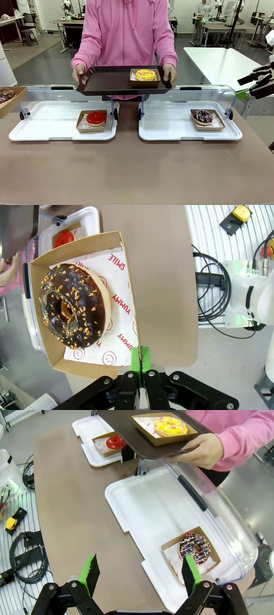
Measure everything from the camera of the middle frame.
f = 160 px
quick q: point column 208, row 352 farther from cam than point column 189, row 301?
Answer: yes
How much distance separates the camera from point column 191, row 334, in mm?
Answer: 411 millimeters
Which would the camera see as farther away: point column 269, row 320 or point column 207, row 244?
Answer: point column 207, row 244
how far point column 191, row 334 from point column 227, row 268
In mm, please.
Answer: 267 millimeters
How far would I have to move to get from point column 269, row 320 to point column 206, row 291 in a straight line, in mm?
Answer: 263 millimeters
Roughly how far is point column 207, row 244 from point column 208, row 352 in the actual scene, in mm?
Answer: 1039 millimeters
